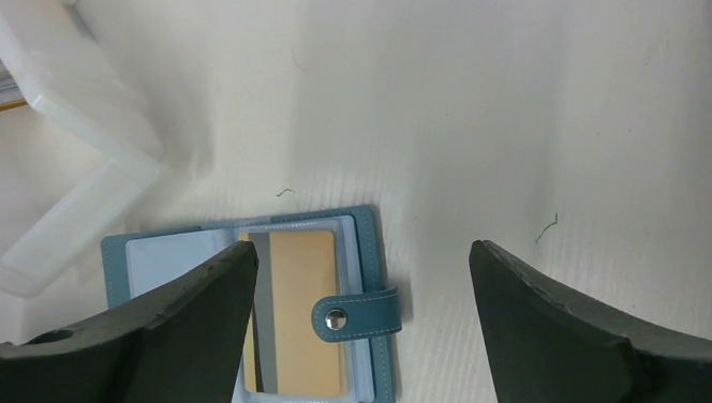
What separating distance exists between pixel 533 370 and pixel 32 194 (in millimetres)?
323

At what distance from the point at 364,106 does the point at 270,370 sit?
147 millimetres

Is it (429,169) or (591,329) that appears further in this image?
(429,169)

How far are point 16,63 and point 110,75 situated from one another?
73 millimetres

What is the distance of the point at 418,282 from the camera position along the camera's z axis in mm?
234

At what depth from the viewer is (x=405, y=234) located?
236 millimetres

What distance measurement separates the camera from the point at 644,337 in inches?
2.84

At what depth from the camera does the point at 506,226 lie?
0.22m

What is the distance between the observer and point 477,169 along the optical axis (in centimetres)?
22.5

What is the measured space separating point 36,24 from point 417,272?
232 mm

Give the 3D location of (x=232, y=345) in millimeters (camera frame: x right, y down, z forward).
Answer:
(-33, 38, 124)

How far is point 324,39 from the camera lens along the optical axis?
0.814 feet

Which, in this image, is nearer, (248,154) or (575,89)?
(575,89)

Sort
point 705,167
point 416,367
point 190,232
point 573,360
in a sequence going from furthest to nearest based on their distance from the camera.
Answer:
point 190,232, point 416,367, point 705,167, point 573,360

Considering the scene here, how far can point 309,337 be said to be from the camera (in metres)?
0.24

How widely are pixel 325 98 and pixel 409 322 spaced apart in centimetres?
12.5

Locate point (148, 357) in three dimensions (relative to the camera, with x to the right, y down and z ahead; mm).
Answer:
(-35, 26, 78)

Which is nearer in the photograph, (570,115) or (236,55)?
(570,115)

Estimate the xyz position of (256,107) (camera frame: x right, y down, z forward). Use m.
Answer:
(-0.055, -0.053, 0.260)

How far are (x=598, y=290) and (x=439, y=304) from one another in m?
0.07

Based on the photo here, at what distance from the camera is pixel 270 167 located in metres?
0.26

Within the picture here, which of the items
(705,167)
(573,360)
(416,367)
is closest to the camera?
(573,360)

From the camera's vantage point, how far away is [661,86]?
0.662 feet
